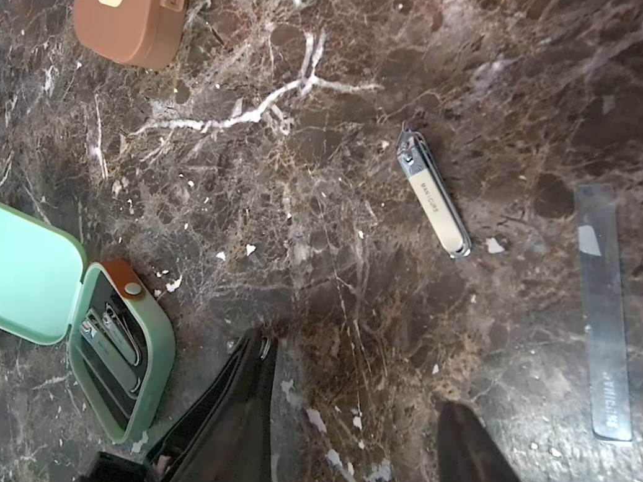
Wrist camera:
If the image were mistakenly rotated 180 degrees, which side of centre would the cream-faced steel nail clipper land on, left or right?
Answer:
left
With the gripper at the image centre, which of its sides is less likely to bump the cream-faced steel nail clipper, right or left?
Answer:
left
